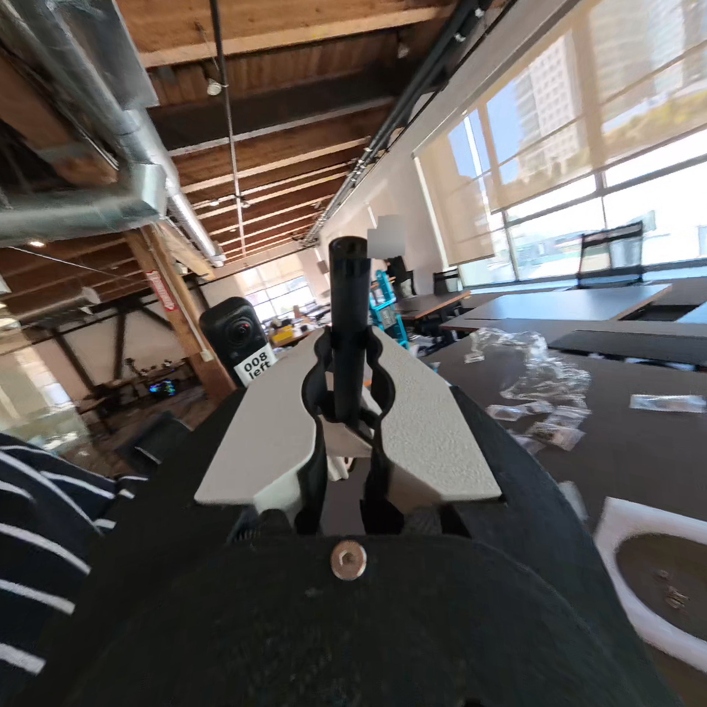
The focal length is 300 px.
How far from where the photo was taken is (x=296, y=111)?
325.3 cm

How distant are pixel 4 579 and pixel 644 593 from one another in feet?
1.577

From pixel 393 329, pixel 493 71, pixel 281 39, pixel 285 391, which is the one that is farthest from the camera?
pixel 493 71

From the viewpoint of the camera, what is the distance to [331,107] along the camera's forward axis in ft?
11.022

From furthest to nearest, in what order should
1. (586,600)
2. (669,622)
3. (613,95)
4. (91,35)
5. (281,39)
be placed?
(613,95) → (281,39) → (91,35) → (669,622) → (586,600)

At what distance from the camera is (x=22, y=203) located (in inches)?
84.92

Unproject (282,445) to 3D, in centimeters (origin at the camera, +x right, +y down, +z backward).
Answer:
(-1.8, 2.3, -7.5)

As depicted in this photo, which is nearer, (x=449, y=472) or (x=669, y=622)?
(x=449, y=472)

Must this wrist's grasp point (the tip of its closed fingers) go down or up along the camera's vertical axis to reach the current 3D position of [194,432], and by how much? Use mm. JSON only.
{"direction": "down", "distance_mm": 34}

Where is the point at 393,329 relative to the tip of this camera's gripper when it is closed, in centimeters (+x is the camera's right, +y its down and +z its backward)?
(8.7, -3.8, -48.1)

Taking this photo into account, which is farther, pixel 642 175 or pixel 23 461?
pixel 642 175

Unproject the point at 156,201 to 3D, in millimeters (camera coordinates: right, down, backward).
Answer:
(-1671, -1287, -2513)

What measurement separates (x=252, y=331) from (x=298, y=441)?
0.203 m

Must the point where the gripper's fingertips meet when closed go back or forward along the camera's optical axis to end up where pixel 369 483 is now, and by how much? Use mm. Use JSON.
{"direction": "forward", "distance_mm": 295}

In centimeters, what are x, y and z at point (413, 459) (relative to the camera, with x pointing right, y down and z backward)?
(1.4, 2.6, -7.2)

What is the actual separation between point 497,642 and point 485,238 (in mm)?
5228

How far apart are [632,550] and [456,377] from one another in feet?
1.496

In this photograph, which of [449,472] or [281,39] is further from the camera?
[281,39]

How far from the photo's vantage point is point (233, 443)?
76mm

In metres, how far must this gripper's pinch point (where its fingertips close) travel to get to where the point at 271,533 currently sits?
0.108

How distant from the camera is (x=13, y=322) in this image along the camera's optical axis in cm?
295.1

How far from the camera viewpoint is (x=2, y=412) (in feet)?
7.884

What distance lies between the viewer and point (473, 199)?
14.472ft

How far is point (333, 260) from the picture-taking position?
4.51 inches

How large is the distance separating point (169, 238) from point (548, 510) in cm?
550.3

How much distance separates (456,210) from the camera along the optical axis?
4.773 metres

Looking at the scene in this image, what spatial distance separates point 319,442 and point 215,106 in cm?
410.6
